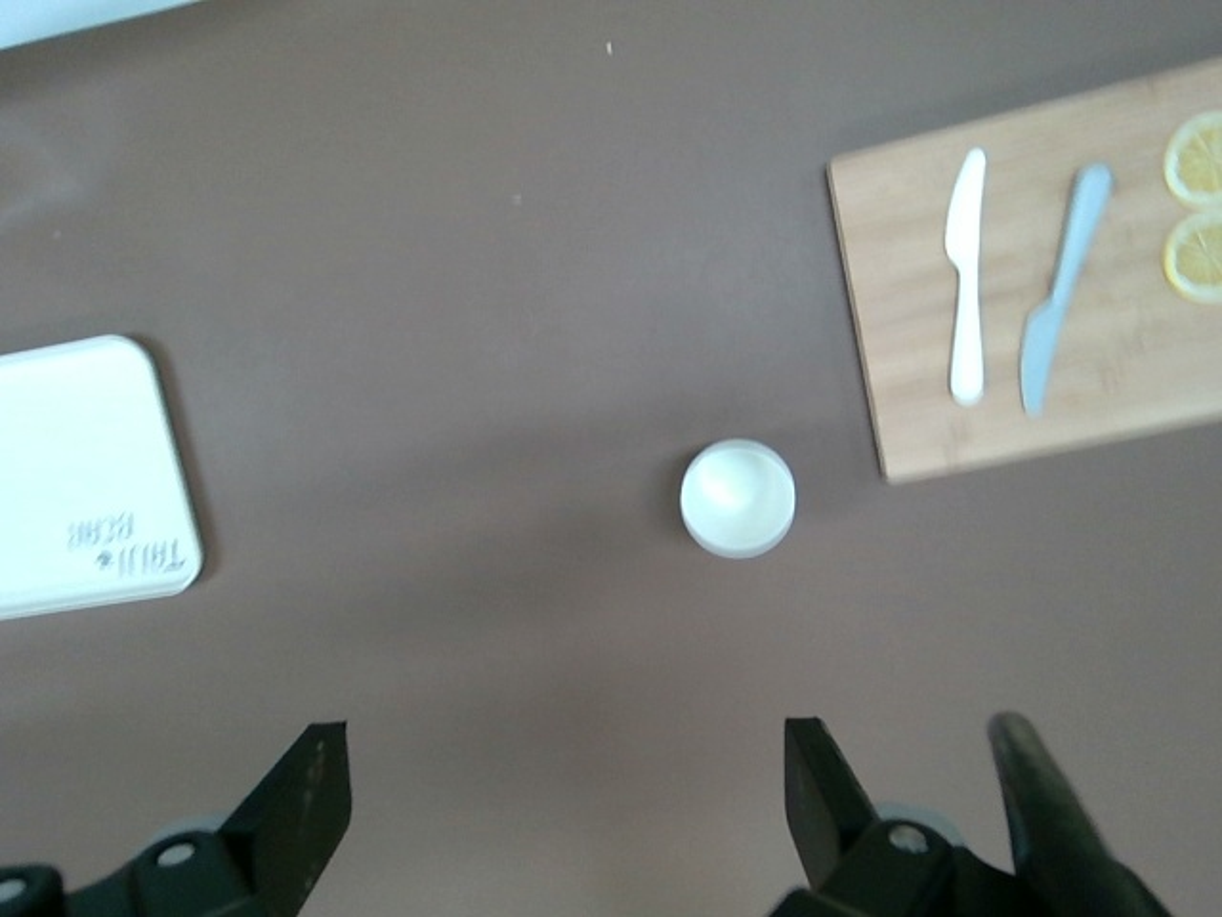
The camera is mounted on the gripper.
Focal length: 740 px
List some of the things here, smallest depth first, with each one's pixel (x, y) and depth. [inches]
light blue plastic knife: [1093, 184], 20.2 in
white plastic knife: [963, 232], 20.7 in
wooden cutting board: [1137, 358], 20.9 in
small white bowl: [737, 499], 20.9 in
white rectangular box: [94, 501], 24.8 in

